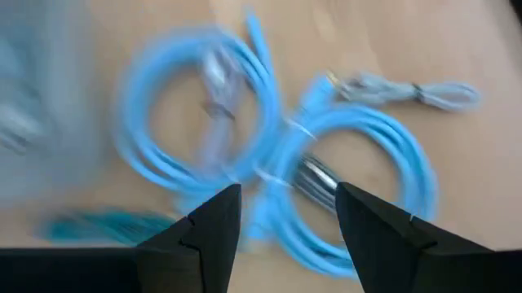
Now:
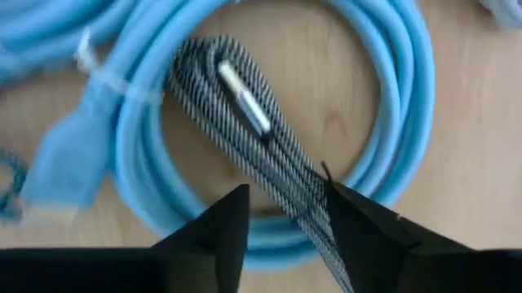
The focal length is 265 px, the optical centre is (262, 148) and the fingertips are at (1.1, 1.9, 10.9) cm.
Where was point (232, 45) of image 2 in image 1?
[309, 153]
